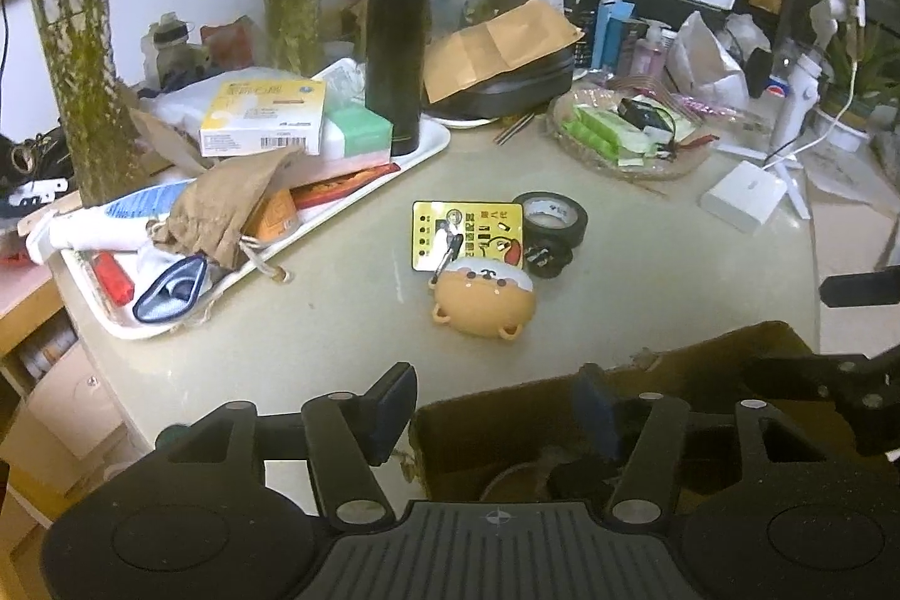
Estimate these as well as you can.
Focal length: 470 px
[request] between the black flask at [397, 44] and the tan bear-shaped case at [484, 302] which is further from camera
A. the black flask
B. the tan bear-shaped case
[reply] A
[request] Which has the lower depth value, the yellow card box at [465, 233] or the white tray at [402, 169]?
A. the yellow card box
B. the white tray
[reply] A
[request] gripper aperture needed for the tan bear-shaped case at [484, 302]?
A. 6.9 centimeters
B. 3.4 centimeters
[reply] A
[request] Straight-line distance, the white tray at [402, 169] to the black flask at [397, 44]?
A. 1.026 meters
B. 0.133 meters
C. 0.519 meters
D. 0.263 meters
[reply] B
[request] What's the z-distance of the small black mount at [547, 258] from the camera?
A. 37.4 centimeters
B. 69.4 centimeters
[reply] A
